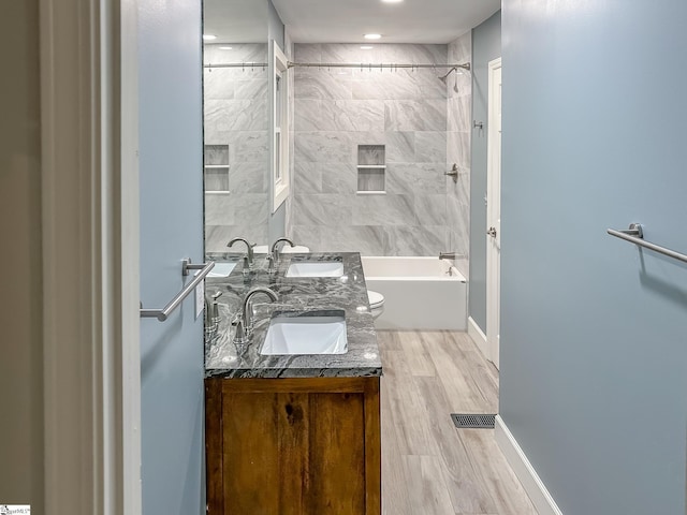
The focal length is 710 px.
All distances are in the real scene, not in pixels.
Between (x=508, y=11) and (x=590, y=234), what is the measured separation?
1.36 m

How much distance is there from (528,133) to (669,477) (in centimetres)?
148

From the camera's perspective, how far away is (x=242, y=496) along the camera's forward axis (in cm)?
209

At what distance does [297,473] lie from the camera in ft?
6.86

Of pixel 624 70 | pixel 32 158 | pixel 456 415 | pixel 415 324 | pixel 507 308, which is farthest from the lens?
pixel 415 324

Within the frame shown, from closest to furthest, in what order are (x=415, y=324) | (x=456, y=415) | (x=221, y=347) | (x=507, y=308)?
(x=221, y=347), (x=507, y=308), (x=456, y=415), (x=415, y=324)

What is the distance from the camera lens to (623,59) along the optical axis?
1.93m

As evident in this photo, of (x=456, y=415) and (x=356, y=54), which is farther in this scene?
(x=356, y=54)

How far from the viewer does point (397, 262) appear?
6402 mm

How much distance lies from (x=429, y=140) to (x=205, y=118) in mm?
4174

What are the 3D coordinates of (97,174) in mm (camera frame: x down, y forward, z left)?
(-103, 876, 304)

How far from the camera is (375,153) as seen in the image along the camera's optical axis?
250 inches

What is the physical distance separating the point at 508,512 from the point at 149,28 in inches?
87.5

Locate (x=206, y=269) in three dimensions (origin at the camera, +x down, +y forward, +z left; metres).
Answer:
(0.03, 1.72, 0.33)

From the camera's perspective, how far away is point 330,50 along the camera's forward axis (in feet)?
20.2

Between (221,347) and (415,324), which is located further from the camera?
(415,324)

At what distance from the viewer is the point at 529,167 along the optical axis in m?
2.80

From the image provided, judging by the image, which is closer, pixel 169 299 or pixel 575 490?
pixel 169 299

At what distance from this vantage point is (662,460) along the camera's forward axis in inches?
69.8

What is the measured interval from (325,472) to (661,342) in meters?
1.00

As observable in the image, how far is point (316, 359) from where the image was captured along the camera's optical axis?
2.13 meters

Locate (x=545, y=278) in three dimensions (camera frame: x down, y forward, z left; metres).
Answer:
(0.08, 2.63, -0.75)

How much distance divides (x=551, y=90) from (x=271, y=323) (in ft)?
4.35
